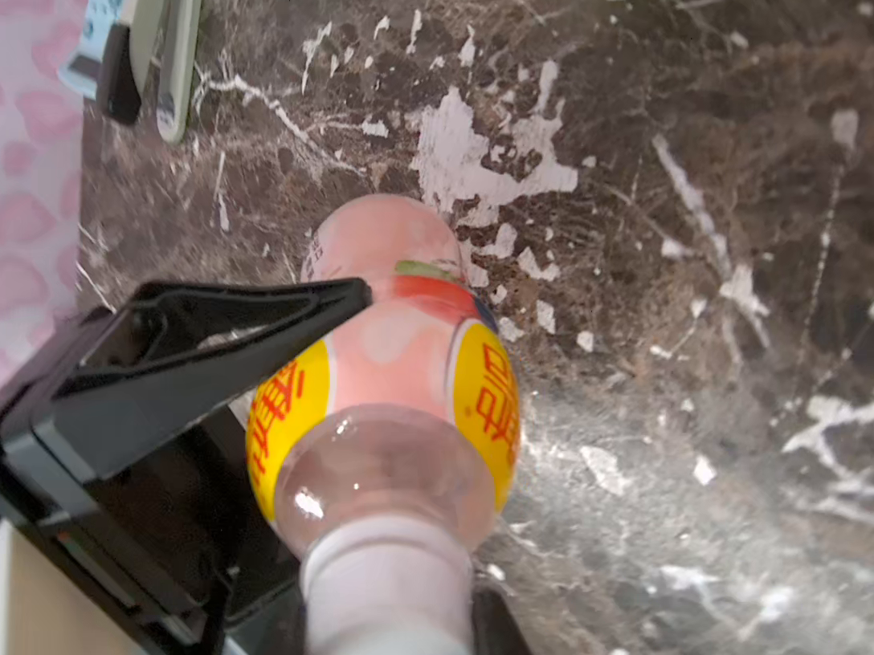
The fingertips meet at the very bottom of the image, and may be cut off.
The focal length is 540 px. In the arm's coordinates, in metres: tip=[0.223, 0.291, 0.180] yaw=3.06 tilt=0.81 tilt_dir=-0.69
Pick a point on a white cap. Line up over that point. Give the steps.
White cap: at (388, 568)
Going straight down, the gripper lands at: (389, 625)
Gap right in the picture ≈ 0.006 m
Gap up in the picture ≈ 0.014 m
Picture right, in the arm's axes = (cos(yaw), sin(yaw)) = (cos(3.06), sin(3.06)) = (-0.997, 0.082)
Picture up, in the arm's axes = (-sin(yaw), cos(yaw)) = (-0.082, -0.997)
Move = gap right × picture right + gap up × picture up = 0.006 × (-0.997, 0.082) + 0.014 × (-0.082, -0.997) = (-0.007, -0.013) m
Goal = tip + move = (0.223, 0.291) + (-0.007, -0.013) = (0.216, 0.278) m
Distance to move = √((-0.007)² + (-0.013)²) = 0.015 m
Lined up to begin with (within 0.02 m)? 0.015 < 0.02, so yes
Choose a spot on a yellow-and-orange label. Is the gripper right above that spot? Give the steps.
Yellow-and-orange label: at (292, 398)
Going straight down, the gripper lands at: (389, 625)
Gap right in the picture ≈ -0.036 m
Gap up in the picture ≈ 0.032 m
Picture right, in the arm's axes = (cos(yaw), sin(yaw)) = (cos(3.06), sin(3.06)) = (-0.997, 0.082)
Picture up, in the arm's axes = (-sin(yaw), cos(yaw)) = (-0.082, -0.997)
Move = gap right × picture right + gap up × picture up = -0.036 × (-0.997, 0.082) + 0.032 × (-0.082, -0.997) = (0.033, -0.035) m
Goal = tip + move = (0.223, 0.291) + (0.033, -0.035) = (0.256, 0.256) m
Distance to move = √(0.033² + (-0.035)²) = 0.048 m
Lined up (within 0.02 m)? 0.048 ≥ 0.02, so no
